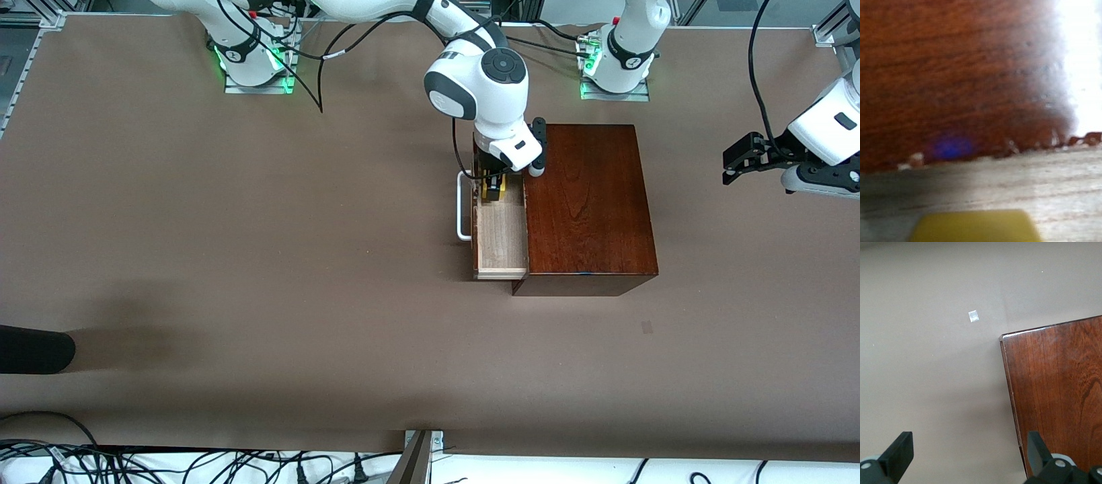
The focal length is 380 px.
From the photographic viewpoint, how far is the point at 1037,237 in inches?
5.30

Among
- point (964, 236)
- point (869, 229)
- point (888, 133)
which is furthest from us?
point (869, 229)

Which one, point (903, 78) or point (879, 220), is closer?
point (903, 78)

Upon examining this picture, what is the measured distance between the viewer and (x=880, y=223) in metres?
0.18

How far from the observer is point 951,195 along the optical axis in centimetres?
17.6

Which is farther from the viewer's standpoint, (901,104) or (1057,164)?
(1057,164)

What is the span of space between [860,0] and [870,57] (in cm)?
1.3

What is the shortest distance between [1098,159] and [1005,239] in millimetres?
70

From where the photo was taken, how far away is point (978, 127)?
8.8 cm

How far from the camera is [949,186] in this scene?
0.18 meters

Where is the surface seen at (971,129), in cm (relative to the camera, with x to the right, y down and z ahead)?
(-0.2, 0.2, 8.8)

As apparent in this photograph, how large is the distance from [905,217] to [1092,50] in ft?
0.40

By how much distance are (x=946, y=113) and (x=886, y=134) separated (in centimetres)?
1.4

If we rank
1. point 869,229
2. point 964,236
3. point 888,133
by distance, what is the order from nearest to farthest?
point 888,133
point 964,236
point 869,229

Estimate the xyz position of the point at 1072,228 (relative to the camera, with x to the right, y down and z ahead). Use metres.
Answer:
(0.044, 0.052, 0.177)

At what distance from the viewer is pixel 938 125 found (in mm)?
88

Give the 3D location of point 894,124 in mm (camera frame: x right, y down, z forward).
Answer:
(-19, 1, 88)

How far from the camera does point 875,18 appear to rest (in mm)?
88

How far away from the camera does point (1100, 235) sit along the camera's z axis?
17.7 cm

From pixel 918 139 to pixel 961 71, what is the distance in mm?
18

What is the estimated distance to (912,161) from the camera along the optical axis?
0.09 m

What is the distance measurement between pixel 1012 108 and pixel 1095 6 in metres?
0.03
